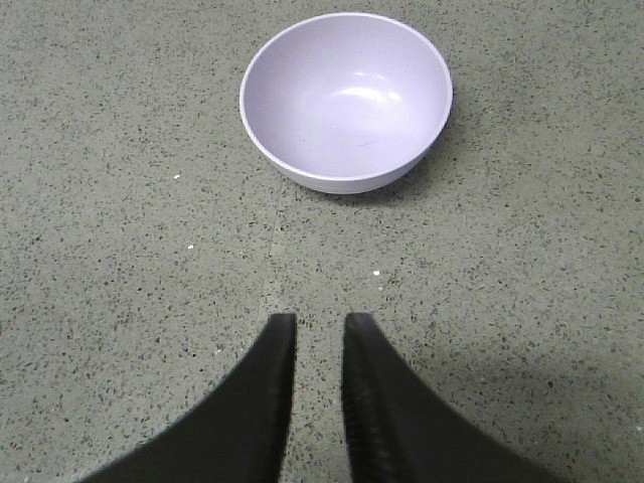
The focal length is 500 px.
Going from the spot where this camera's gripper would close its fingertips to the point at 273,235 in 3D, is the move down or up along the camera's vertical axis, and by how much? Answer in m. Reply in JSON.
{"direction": "up", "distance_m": 0.023}

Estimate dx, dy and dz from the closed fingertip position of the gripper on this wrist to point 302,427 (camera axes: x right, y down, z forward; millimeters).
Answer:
(-10, 85, 164)

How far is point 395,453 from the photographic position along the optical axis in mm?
65

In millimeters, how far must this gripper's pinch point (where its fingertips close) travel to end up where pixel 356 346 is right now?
24

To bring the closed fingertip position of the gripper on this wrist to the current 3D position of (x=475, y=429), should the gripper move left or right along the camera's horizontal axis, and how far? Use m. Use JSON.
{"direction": "right", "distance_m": 0.023}

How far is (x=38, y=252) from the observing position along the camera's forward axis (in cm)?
34.9

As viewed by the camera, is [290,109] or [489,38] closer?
[290,109]

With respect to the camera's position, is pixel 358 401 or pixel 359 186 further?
pixel 359 186

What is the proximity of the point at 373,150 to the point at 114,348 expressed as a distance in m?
0.21

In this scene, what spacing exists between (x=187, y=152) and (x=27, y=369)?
178mm

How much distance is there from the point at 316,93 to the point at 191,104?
0.10 m

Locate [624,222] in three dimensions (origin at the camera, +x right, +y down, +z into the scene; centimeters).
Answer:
(19.5, -0.2, 32.1)

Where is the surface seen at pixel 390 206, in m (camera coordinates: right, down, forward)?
(0.048, -0.013, 0.339)

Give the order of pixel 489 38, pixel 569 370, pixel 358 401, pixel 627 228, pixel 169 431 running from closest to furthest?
pixel 169 431, pixel 358 401, pixel 569 370, pixel 627 228, pixel 489 38

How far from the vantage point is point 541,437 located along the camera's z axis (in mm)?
272

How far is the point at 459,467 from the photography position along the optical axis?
0.06m

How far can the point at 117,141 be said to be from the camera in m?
0.39

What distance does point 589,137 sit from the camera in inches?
13.82

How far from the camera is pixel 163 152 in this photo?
0.38 metres

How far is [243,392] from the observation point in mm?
80

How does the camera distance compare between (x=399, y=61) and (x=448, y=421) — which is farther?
(x=399, y=61)

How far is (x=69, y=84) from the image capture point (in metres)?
0.42

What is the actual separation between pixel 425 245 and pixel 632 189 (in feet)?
0.47

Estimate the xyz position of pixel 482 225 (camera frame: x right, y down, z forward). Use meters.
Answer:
(0.107, 0.000, 0.328)

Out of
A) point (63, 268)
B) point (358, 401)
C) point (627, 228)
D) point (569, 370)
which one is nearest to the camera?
point (358, 401)

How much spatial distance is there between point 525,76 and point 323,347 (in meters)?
0.25

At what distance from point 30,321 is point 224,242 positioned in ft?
0.44
